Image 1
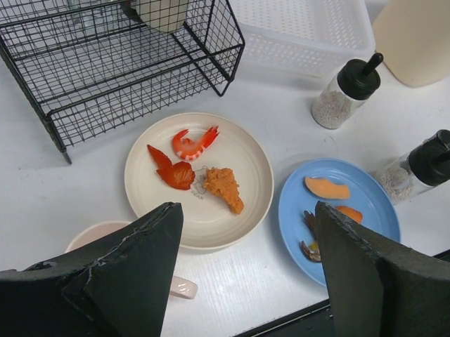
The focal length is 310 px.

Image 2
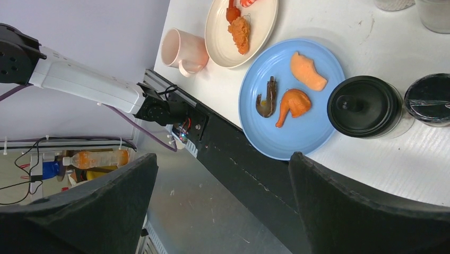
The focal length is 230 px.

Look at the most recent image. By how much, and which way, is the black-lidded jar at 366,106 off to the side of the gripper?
For the black-lidded jar at 366,106: 5.3 inches to the right.

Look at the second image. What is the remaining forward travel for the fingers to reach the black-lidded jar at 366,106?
Looks like 2.9 inches.

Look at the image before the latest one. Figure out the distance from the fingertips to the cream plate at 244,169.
12.0 inches in a straight line.

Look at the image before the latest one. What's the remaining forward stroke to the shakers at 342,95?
Around 12.3 inches forward.

